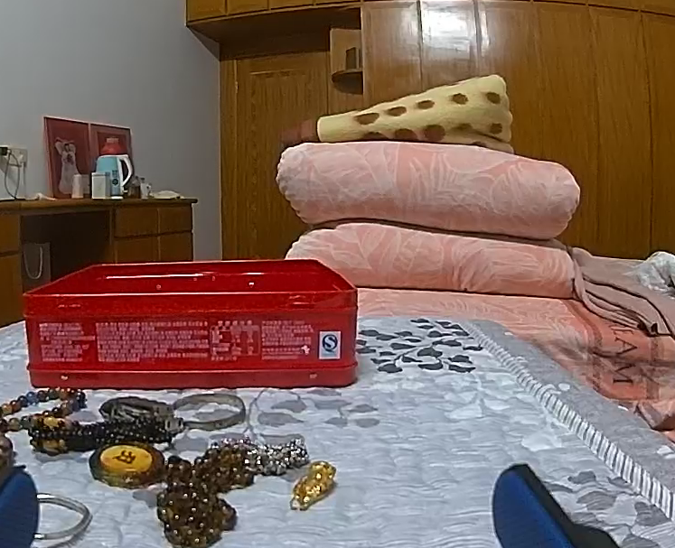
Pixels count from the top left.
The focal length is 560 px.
**Question:** Identify the one closer to the camera: the surface at (210, 207) or the surface at (348, 182).
**Answer:** surface at (348, 182)

**Question:** Quick one: how much further out is the surface at (612, 178) than the surface at (355, 407) (centimeters)?
**Answer:** 283.8

**Question:** Work out which of the surface at (160, 422) and the surface at (459, 208) is closer to the camera.
**Answer:** surface at (160, 422)

**Question:** What's the camera depth reading for the surface at (50, 38) (centimeters)?
**Answer:** 242.2

**Question:** What distance is there between the surface at (50, 38) and the surface at (355, 407) (centimeters)?
**Answer:** 286.8

**Question:** Checking: how far is the surface at (160, 422) from the surface at (348, 182) (centimeters)?
**Answer:** 90.5

